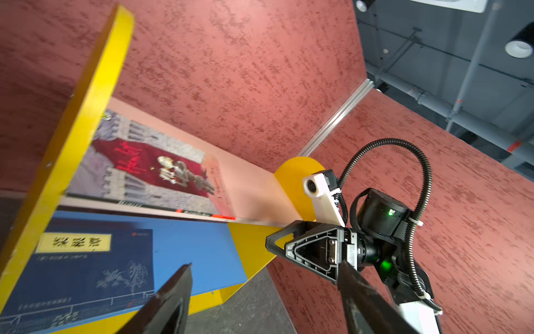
[INFO] remaining stroke from the gripper tips to the yellow label: 163 millimetres
[INFO] lateral correction for the yellow label: left
